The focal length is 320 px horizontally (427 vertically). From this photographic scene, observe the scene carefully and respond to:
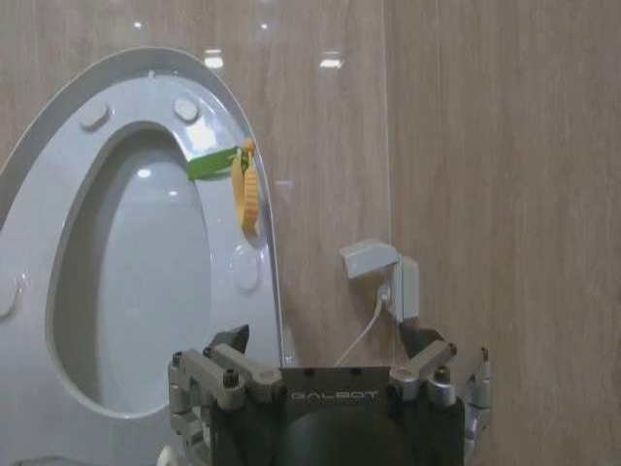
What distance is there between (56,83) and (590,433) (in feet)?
3.40

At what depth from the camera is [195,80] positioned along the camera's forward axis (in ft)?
1.67

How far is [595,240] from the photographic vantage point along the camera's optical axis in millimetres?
300

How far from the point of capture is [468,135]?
1.579ft

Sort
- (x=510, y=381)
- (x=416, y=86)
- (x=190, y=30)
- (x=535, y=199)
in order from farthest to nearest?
(x=190, y=30), (x=416, y=86), (x=510, y=381), (x=535, y=199)

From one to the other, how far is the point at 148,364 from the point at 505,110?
0.56 metres

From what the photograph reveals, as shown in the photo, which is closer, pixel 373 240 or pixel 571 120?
pixel 571 120

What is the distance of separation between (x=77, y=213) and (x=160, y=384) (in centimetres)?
21.8

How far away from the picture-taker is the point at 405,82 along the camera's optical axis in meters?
0.69

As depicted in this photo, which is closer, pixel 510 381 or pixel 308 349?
pixel 510 381

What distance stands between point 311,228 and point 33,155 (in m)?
0.54

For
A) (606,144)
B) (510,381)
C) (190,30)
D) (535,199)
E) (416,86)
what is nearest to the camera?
(606,144)

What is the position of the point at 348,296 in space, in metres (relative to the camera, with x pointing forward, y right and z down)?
(0.810, 0.091, 0.118)

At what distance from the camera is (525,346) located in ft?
1.28

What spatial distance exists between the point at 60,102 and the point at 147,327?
29.0cm

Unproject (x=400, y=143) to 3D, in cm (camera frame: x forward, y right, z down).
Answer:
(73.6, 20.4, -16.2)

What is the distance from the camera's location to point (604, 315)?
295mm

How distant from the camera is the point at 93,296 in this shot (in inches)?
17.86

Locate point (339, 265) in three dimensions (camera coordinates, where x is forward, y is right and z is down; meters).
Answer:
(0.808, 0.066, 0.058)

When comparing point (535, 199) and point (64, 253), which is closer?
point (535, 199)

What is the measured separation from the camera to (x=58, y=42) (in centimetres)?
70.9

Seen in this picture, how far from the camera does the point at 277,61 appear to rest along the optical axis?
77.6 centimetres

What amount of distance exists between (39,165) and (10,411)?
0.25 meters
